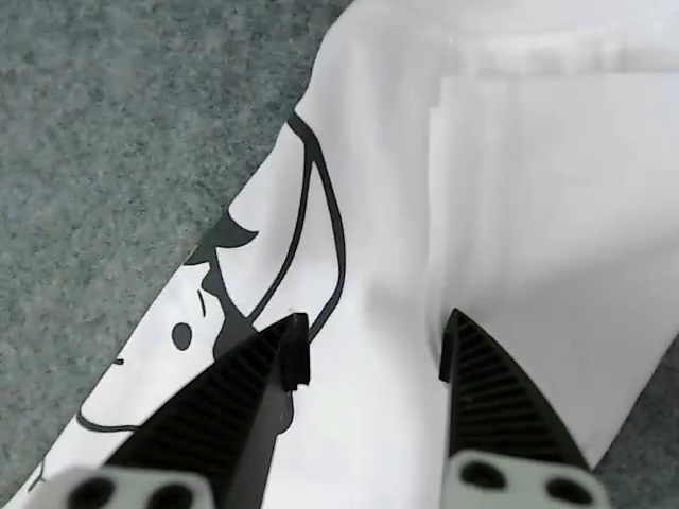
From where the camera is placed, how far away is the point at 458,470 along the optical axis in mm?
75

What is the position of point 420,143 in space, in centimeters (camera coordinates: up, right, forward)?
(3.3, 2.9, 15.0)

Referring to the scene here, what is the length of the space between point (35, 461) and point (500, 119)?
22.4 cm

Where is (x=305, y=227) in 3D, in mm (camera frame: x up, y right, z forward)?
(7, -7, 158)

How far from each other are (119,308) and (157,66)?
92 mm

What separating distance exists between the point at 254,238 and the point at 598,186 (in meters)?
0.107

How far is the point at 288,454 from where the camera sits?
0.161 meters

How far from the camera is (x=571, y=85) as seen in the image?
14.1 centimetres

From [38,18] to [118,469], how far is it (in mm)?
180

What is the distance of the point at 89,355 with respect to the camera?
0.631 feet

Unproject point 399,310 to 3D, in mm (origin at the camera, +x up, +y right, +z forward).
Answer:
(-19, 23, 152)

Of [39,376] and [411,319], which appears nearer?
[411,319]

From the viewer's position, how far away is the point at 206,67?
17.0 cm

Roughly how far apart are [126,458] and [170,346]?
10.2 cm

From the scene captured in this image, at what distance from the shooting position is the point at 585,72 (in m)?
0.140

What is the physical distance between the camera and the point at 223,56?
168 millimetres

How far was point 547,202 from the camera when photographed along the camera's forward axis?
14.2 cm

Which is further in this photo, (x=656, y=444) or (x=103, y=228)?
(x=103, y=228)

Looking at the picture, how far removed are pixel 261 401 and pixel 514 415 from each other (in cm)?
5.0

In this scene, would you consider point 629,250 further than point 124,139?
No

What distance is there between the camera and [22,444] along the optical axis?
0.201 meters
